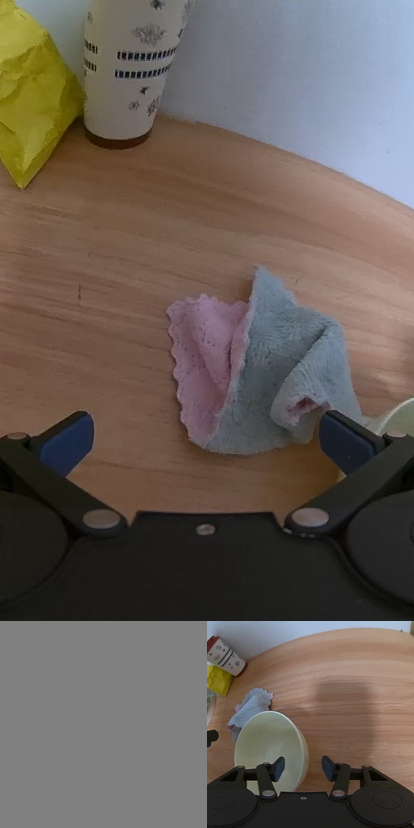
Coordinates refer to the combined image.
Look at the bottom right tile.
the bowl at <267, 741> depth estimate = 17.0 cm.
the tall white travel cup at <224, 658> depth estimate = 24.8 cm.
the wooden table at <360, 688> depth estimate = 18.7 cm.
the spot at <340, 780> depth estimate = 7.0 cm.
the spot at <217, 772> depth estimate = 27.4 cm.
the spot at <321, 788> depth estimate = 16.2 cm.
